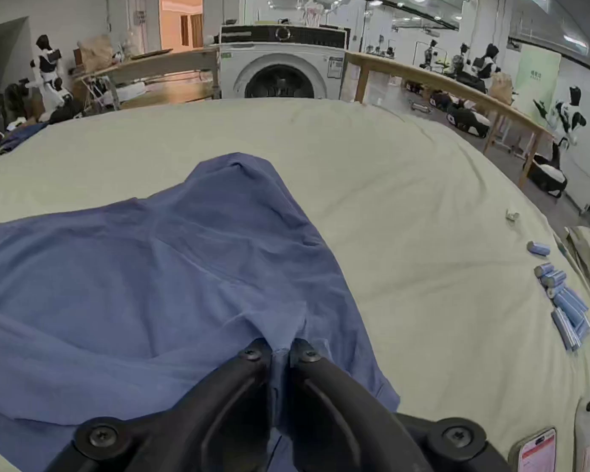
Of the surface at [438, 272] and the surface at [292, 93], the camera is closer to the surface at [438, 272].
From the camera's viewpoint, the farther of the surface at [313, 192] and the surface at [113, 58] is the surface at [113, 58].
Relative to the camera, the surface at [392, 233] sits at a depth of 27 centimetres.
